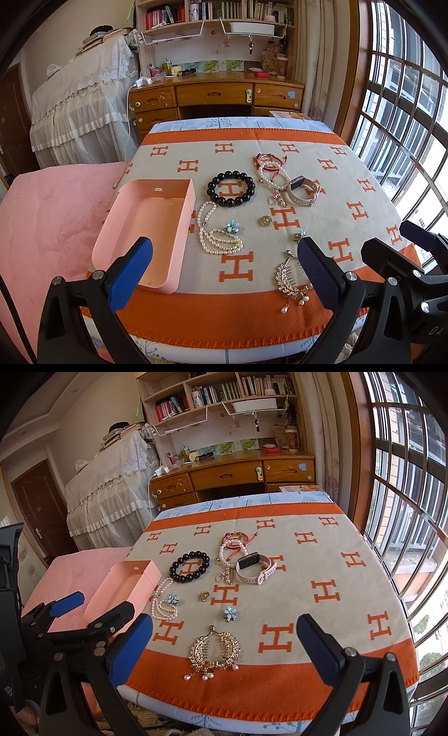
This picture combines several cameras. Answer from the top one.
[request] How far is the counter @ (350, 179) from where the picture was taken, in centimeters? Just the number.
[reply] 34.1
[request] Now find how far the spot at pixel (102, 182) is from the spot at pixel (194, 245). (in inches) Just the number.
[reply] 21.0
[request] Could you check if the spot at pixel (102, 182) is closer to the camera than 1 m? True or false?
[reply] true
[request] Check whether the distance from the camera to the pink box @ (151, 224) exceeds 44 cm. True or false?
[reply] false
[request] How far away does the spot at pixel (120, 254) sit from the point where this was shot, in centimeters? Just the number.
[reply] 22.9
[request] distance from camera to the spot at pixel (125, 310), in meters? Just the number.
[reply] 0.169
